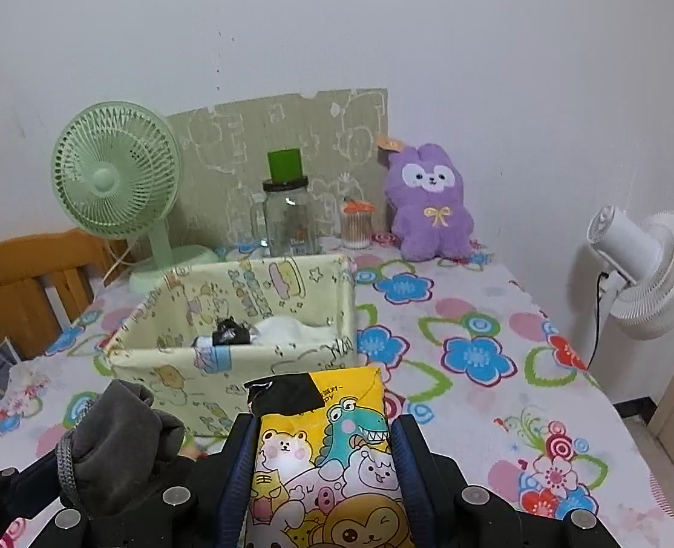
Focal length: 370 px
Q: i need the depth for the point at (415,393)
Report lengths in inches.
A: 12.6 in
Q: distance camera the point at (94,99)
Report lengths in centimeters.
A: 57.9 cm
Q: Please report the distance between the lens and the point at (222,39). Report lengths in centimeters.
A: 56.2 cm
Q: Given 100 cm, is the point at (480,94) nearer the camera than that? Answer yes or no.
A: Yes
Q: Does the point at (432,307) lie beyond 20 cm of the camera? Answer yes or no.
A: Yes
